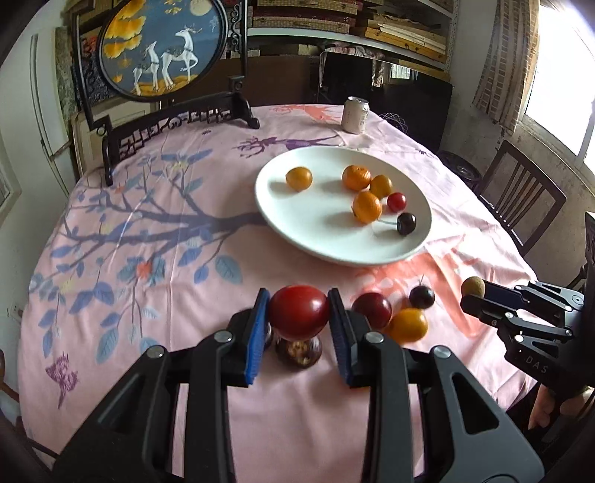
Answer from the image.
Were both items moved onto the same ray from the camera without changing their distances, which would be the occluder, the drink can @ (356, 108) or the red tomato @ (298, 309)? The red tomato
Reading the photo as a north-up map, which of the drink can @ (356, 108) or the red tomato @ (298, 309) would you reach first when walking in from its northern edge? The drink can
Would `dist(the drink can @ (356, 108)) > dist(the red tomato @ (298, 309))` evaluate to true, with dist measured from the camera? Yes
